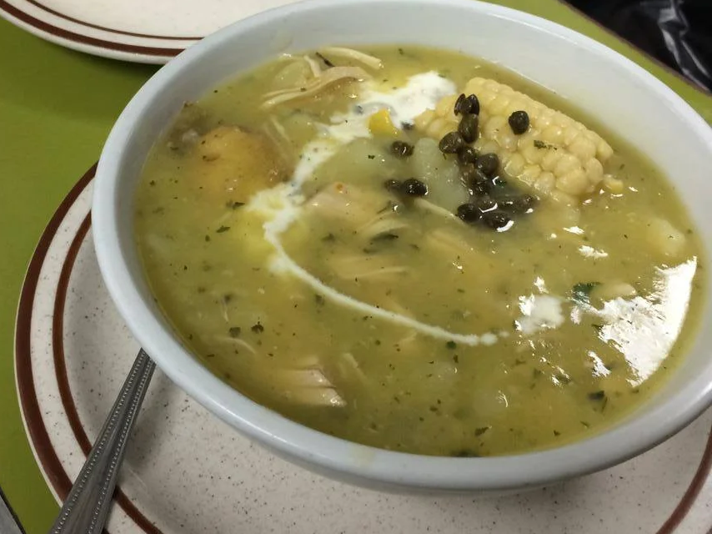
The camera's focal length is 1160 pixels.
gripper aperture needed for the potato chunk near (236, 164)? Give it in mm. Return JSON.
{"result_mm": 33}
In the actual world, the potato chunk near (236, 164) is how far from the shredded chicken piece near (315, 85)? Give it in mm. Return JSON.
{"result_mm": 53}
